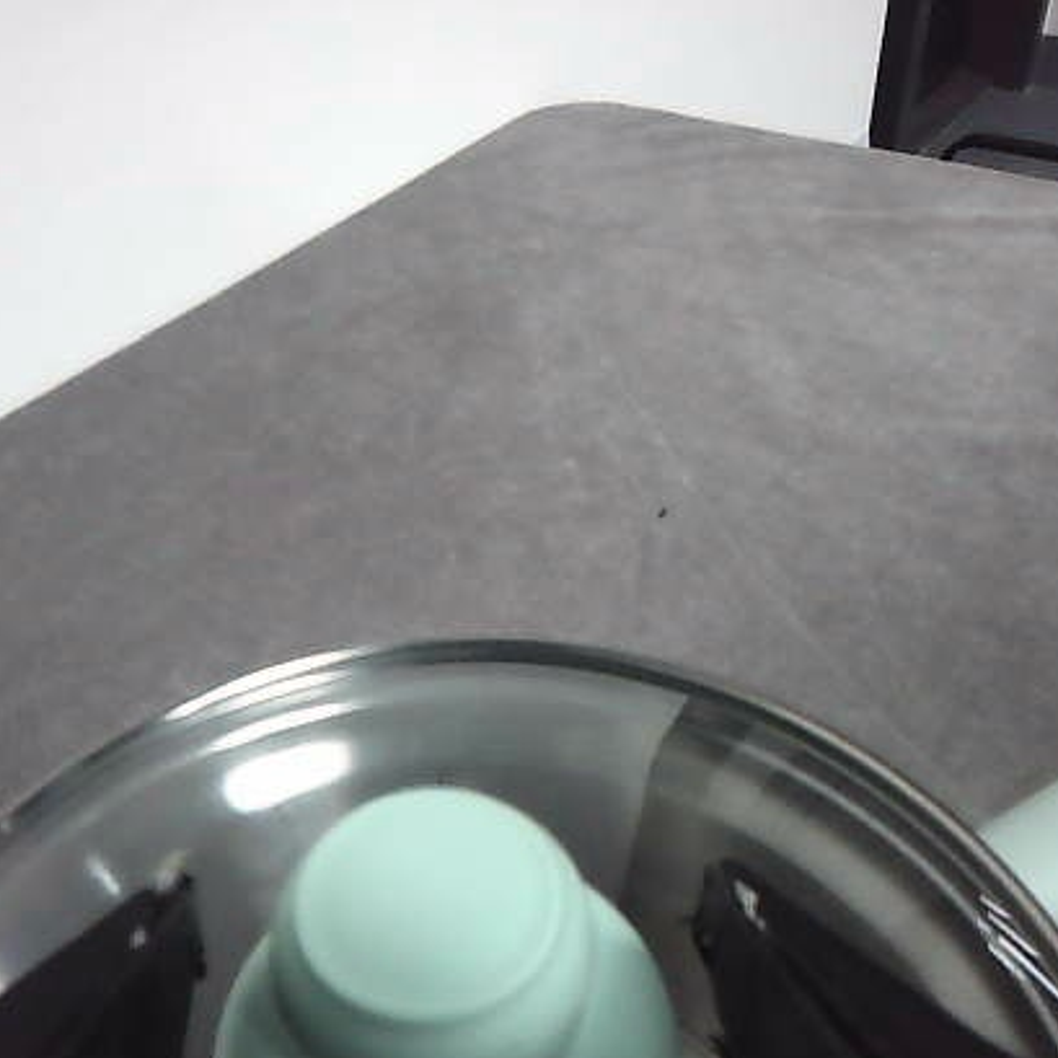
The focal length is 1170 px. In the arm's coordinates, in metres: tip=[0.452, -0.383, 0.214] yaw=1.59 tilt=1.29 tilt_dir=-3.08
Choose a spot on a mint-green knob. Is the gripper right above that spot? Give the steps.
Mint-green knob: pixel (446, 1023)
Going straight down, the gripper lands at: (463, 904)
Offset right in the picture ≈ 0.000 m
Offset up in the picture ≈ -0.020 m
Picture right, in the arm's axes = (cos(yaw), sin(yaw)) = (cos(1.59), sin(1.59)) = (-0.019, 1.000)
Picture up, in the arm's axes = (-sin(yaw), cos(yaw)) = (-1.000, -0.019)
Move = offset right × picture right + offset up × picture up = 0.000 × (-0.019, 1.000) + (-0.020) × (-1.000, -0.019) = (0.020, 0.000) m
Target = tip + move = (0.452, -0.383) + (0.020, 0.000) = (0.472, -0.383) m
Distance to move = √(0.020² + 0.000²) = 0.02000 m
Lined up (within 0.02 m)? 0.02000 ≥ 0.02, so no
